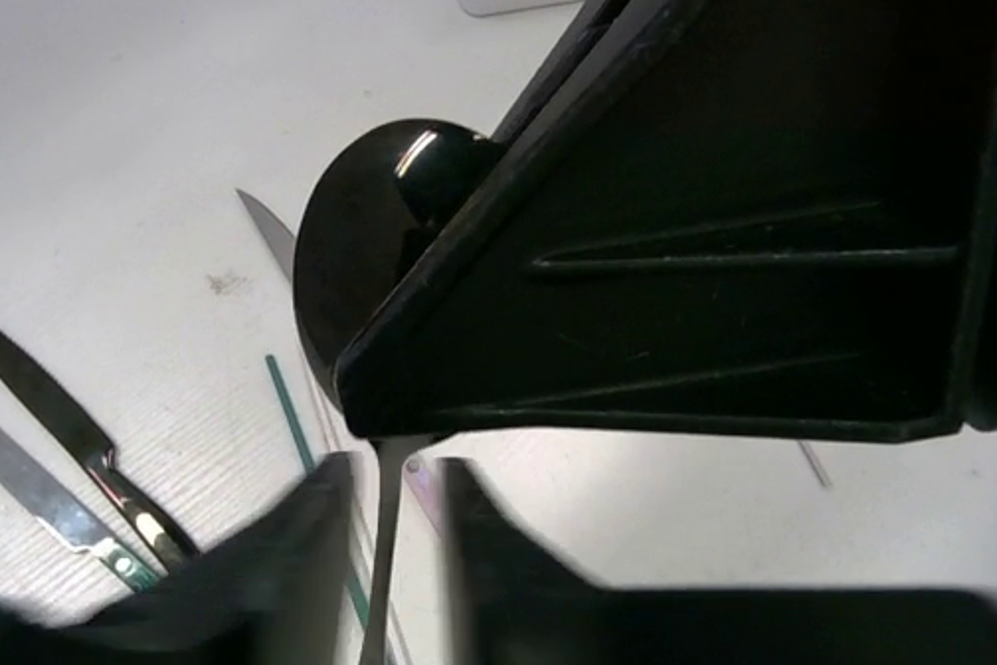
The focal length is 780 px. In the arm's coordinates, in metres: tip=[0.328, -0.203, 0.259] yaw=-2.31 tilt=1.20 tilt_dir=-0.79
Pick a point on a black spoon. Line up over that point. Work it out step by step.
Black spoon: pixel (378, 244)
Going straight down, the gripper lands at: (396, 472)
Gap right in the image ≈ -0.006 m
Gap up in the image ≈ 0.029 m
Image right, in the arm's axes = (cos(yaw), sin(yaw)) = (cos(-2.31), sin(-2.31)) = (-0.674, -0.739)
Image up, in the arm's axes = (-sin(yaw), cos(yaw)) = (0.739, -0.674)
Move = gap right * image right + gap up * image up = -0.006 * (-0.674, -0.739) + 0.029 * (0.739, -0.674) = (0.025, -0.015) m
Goal = tip + move = (0.328, -0.203) + (0.025, -0.015) = (0.353, -0.218) m
Distance to move = sqrt(0.025^2 + (-0.015)^2) = 0.029 m
Lined up before moving (within 0.02 m)? 0.029 >= 0.02, so no
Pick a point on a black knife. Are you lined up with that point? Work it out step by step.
Black knife: pixel (38, 392)
Going straight down, the gripper lands at: (396, 472)
Gap right in the image ≈ -0.160 m
Gap up in the image ≈ 0.082 m
Image right, in the arm's axes = (cos(yaw), sin(yaw)) = (cos(-2.31), sin(-2.31)) = (-0.674, -0.739)
Image up, in the arm's axes = (-sin(yaw), cos(yaw)) = (0.739, -0.674)
Move = gap right * image right + gap up * image up = -0.160 * (-0.674, -0.739) + 0.082 * (0.739, -0.674) = (0.168, 0.063) m
Goal = tip + move = (0.328, -0.203) + (0.168, 0.063) = (0.496, -0.140) m
Distance to move = sqrt(0.168^2 + 0.063^2) = 0.179 m
Lined up (within 0.02 m)? 0.179 >= 0.02, so no
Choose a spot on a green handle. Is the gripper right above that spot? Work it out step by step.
Green handle: pixel (127, 567)
Going straight down, the gripper lands at: (396, 472)
Gap right in the image ≈ -0.108 m
Gap up in the image ≈ -0.001 m
Image right, in the arm's axes = (cos(yaw), sin(yaw)) = (cos(-2.31), sin(-2.31)) = (-0.674, -0.739)
Image up, in the arm's axes = (-sin(yaw), cos(yaw)) = (0.739, -0.674)
Move = gap right * image right + gap up * image up = -0.108 * (-0.674, -0.739) + (-0.001) * (0.739, -0.674) = (0.072, 0.080) m
Goal = tip + move = (0.328, -0.203) + (0.072, 0.080) = (0.400, -0.123) m
Distance to move = sqrt(0.072^2 + 0.080^2) = 0.108 m
Lined up (within 0.02 m)? 0.108 >= 0.02, so no
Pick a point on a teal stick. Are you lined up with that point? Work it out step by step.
Teal stick: pixel (289, 414)
Going straight down, the gripper lands at: (396, 472)
Gap right in the image ≈ -0.037 m
Gap up in the image ≈ 0.075 m
Image right, in the arm's axes = (cos(yaw), sin(yaw)) = (cos(-2.31), sin(-2.31)) = (-0.674, -0.739)
Image up, in the arm's axes = (-sin(yaw), cos(yaw)) = (0.739, -0.674)
Move = gap right * image right + gap up * image up = -0.037 * (-0.674, -0.739) + 0.075 * (0.739, -0.674) = (0.080, -0.023) m
Goal = tip + move = (0.328, -0.203) + (0.080, -0.023) = (0.408, -0.226) m
Distance to move = sqrt(0.080^2 + (-0.023)^2) = 0.083 m
Lined up (within 0.02 m)? 0.083 >= 0.02, so no
